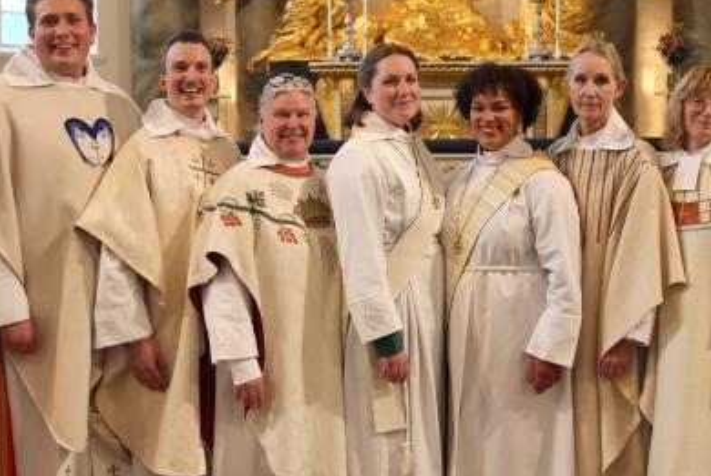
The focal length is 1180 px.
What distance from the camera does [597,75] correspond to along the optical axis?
368cm

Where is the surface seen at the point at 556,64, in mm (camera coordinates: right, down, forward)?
(1652, -1421, 9560)

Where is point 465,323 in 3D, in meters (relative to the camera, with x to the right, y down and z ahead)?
(0.36, 0.27, 3.78)

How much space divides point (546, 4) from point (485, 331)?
7.58 m

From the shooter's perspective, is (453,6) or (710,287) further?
(453,6)

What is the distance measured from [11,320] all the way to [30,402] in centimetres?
31

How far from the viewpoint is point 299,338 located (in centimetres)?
379

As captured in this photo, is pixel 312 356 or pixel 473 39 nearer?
pixel 312 356

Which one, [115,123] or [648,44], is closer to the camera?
[115,123]

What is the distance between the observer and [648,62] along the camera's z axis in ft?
37.0

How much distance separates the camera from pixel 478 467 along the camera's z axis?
149 inches

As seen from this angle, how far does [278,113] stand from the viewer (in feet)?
12.4

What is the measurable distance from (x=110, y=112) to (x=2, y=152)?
1.30 feet

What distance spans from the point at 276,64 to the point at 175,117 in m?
7.02

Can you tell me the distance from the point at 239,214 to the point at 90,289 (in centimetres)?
54

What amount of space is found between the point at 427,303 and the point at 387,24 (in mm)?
7292

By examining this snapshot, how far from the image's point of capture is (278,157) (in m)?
3.83

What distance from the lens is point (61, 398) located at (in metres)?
3.73

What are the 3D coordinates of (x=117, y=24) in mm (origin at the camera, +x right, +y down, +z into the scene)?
(-2367, -2135, 11983)

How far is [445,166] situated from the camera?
24.1 feet

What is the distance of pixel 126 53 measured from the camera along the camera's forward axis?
12.0 meters
